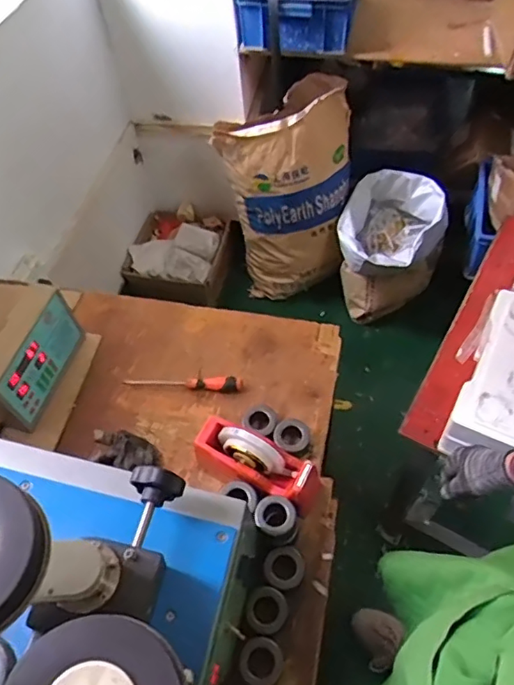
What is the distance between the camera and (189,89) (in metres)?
1.600

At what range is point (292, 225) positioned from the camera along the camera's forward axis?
1.666m

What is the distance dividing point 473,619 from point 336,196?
4.478 feet

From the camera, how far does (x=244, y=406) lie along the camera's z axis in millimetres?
987

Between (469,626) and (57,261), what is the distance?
54.06 inches

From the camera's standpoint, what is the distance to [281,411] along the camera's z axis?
0.985 meters

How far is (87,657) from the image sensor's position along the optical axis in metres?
0.402

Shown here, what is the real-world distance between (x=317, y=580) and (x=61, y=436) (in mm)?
523

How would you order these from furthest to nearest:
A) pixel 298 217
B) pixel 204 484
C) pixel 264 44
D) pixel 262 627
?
pixel 298 217 > pixel 264 44 > pixel 204 484 > pixel 262 627

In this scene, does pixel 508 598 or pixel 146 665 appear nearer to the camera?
pixel 146 665

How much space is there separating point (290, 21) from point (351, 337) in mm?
954

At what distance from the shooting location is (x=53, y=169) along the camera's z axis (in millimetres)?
1466

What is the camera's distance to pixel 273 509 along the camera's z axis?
820mm

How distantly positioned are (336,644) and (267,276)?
1.103 m

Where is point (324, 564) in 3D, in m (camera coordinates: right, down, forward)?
(0.104, 0.340, 0.828)

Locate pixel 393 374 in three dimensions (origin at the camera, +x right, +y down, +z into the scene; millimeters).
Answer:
(426, 101, 1699)

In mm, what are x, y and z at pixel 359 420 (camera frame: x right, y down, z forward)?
(311, 235, 1641)

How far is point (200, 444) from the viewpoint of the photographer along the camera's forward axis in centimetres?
85.2

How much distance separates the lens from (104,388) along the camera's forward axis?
3.495ft

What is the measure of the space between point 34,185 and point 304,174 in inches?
28.59

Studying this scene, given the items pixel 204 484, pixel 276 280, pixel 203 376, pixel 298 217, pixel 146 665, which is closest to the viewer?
pixel 146 665

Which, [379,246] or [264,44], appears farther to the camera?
[379,246]

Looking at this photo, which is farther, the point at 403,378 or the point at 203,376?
the point at 403,378
